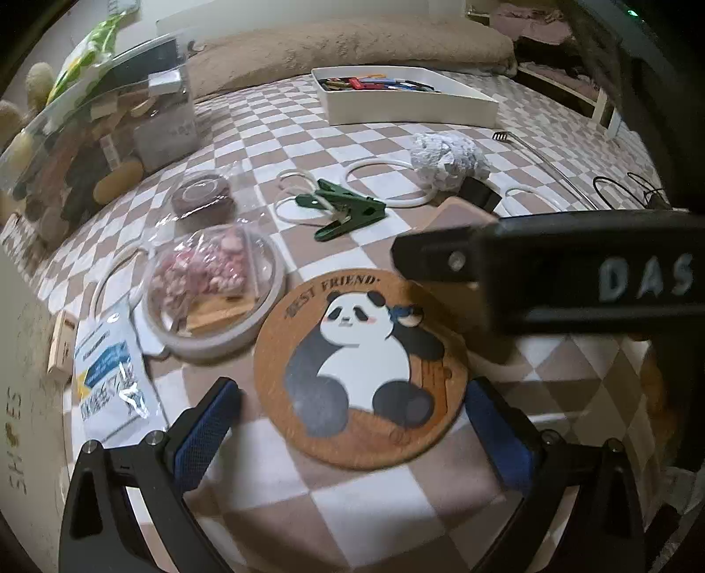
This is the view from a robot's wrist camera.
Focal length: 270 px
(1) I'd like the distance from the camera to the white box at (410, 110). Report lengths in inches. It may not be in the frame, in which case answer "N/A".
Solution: 11.7 inches.
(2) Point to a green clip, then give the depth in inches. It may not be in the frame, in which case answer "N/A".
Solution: (348, 212), 6.5 inches
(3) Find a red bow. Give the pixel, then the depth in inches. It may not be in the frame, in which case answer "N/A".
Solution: N/A
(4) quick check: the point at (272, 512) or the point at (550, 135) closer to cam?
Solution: The point at (272, 512).
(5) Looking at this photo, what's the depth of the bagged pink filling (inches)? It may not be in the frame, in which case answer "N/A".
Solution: 5.1 inches.
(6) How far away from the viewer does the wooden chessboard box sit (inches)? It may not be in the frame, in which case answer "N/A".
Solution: N/A
